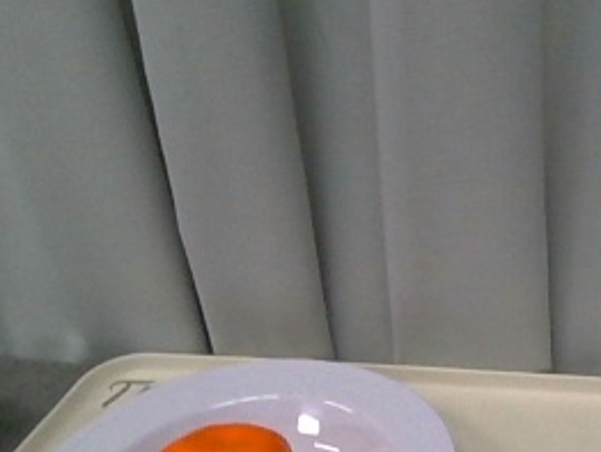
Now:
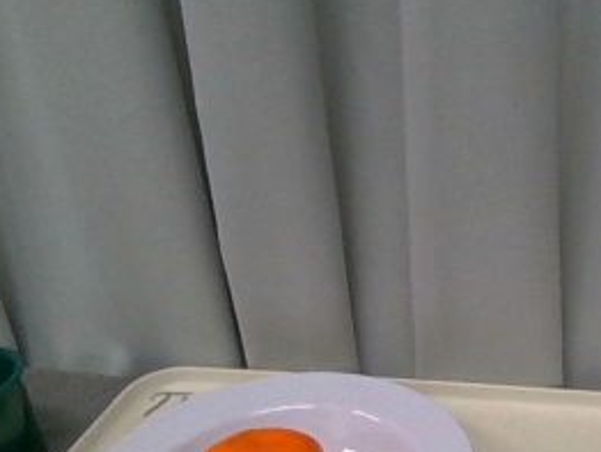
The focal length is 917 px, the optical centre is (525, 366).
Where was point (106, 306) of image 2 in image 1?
[60, 289]
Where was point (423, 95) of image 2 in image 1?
[394, 57]
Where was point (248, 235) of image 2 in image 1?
[209, 212]
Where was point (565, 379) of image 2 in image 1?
[553, 363]
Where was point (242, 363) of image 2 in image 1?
[206, 348]
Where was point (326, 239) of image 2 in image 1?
[294, 217]
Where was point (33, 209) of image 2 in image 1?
out of view
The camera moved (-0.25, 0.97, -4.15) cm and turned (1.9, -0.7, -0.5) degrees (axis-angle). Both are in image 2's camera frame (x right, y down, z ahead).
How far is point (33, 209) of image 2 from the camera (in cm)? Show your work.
In image 1: out of view, so can't triangulate
Depth ≈ 63.2 cm
